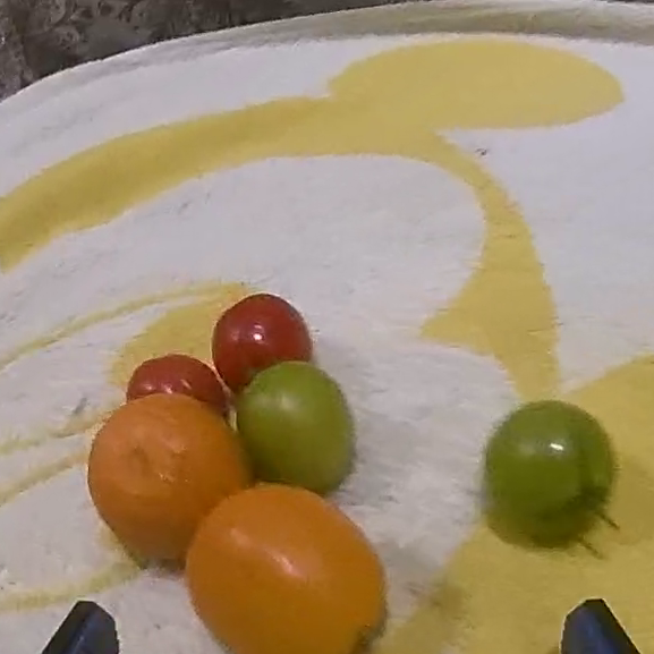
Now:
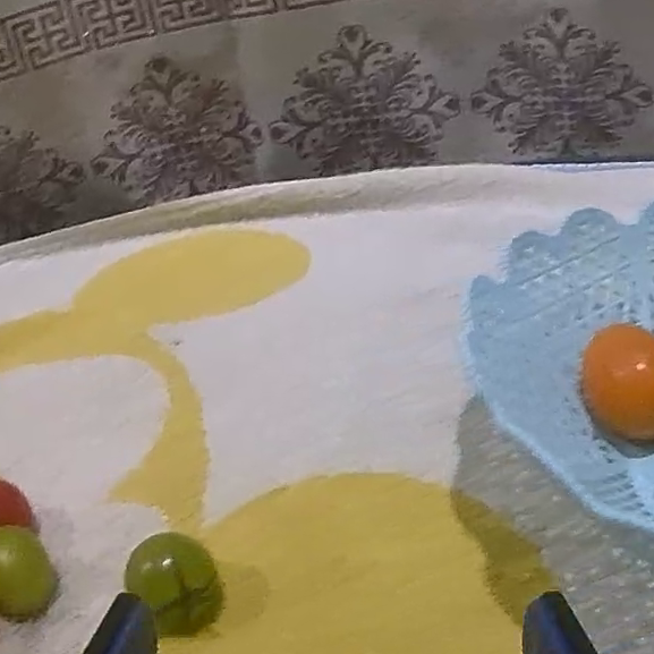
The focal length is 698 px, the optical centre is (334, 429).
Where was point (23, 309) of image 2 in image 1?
[261, 97]
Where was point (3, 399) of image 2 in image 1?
[248, 194]
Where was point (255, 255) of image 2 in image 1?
[552, 71]
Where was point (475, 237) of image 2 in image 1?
out of view
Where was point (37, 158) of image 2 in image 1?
out of view
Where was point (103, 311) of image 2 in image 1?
[372, 105]
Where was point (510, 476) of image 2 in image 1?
out of view
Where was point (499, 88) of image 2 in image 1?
out of view
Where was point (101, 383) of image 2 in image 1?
[385, 187]
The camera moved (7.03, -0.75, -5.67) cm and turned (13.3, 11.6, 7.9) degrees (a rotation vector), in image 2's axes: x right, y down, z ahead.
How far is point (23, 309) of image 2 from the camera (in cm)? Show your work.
Match in image 1: (261, 97)
Lens distortion: too large to triangulate
Depth ≈ 40.6 cm
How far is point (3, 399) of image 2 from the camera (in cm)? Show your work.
Match in image 1: (248, 194)
Lens distortion: too large to triangulate
Depth ≈ 33.0 cm
